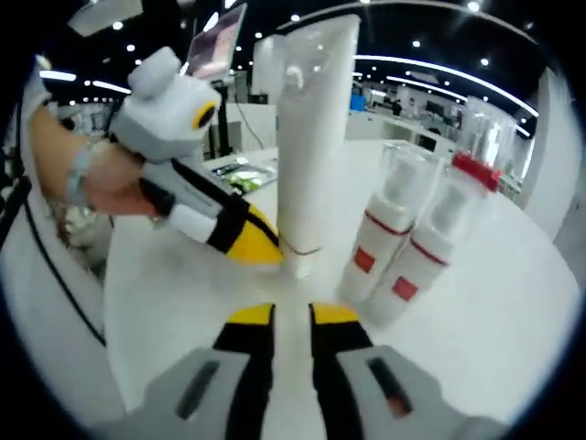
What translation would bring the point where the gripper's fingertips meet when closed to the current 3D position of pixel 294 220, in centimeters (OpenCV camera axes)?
(-1.1, -5.4, 0.1)

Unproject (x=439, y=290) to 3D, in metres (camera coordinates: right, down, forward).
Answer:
(0.152, 0.074, 0.148)

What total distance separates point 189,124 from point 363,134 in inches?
103.34

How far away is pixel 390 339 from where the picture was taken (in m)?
0.114

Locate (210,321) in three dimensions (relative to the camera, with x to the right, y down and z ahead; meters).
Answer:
(-0.064, 0.079, 0.123)

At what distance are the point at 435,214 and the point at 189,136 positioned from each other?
0.166 meters

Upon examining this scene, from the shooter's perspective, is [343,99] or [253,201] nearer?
[343,99]

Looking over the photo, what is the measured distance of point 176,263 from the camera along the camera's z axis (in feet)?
0.536

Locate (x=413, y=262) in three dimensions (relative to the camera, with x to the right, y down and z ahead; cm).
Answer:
(6.4, 2.3, 8.7)

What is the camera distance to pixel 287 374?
9.6cm

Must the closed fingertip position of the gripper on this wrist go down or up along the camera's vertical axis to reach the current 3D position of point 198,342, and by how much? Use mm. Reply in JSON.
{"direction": "down", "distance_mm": 36}

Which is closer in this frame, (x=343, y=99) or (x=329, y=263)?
(x=343, y=99)

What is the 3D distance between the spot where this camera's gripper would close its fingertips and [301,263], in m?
0.032

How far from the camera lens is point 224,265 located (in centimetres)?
17.0

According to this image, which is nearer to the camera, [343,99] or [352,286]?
[343,99]

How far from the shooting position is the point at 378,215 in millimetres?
97

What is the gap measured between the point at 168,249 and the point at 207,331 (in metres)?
0.107

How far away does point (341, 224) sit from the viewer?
23.0 centimetres

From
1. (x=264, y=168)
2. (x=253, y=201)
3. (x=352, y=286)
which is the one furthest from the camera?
(x=264, y=168)

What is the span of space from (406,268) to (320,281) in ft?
0.279

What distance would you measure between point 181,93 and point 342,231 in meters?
0.208

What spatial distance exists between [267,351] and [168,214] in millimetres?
103

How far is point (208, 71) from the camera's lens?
0.388 m

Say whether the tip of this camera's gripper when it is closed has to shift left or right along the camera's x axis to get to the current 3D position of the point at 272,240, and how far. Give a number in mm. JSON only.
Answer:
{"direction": "left", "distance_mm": 31}

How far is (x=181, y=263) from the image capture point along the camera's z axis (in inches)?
6.48

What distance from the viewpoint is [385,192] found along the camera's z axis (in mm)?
92

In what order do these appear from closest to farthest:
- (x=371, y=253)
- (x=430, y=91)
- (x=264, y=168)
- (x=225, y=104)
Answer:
(x=371, y=253) → (x=264, y=168) → (x=225, y=104) → (x=430, y=91)
